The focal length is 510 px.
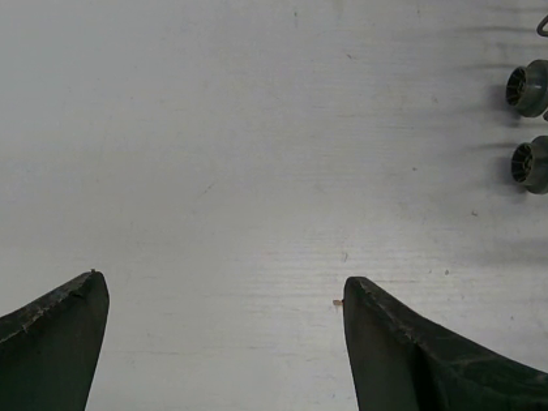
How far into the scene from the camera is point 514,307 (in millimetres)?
323

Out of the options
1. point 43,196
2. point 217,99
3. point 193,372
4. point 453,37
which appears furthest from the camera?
point 453,37

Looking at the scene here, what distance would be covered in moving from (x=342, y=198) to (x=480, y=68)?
13.8 centimetres

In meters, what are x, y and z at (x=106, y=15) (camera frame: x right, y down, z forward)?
(-0.118, -0.134, 0.359)

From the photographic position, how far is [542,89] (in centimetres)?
33.0

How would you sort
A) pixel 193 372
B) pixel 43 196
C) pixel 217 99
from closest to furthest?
pixel 193 372, pixel 43 196, pixel 217 99

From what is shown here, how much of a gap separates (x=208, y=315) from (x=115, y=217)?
0.086 metres

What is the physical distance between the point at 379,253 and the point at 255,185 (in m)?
0.089

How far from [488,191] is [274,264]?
0.148m

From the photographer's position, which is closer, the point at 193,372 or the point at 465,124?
the point at 193,372

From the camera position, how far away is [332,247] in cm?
32.5

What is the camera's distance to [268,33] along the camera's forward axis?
36.3cm

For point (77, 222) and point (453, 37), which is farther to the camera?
point (453, 37)

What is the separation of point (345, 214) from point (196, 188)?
0.097 m

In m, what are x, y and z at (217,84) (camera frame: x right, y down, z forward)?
(-0.039, -0.082, 0.350)

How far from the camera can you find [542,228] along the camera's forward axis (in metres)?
0.338

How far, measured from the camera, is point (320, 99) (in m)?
0.352

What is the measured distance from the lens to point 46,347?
10.2 cm

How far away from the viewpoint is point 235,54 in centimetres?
35.7

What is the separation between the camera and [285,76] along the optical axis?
0.355 m

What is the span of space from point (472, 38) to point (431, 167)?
10.4cm

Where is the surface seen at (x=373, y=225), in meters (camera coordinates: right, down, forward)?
(0.063, 0.013, 0.330)
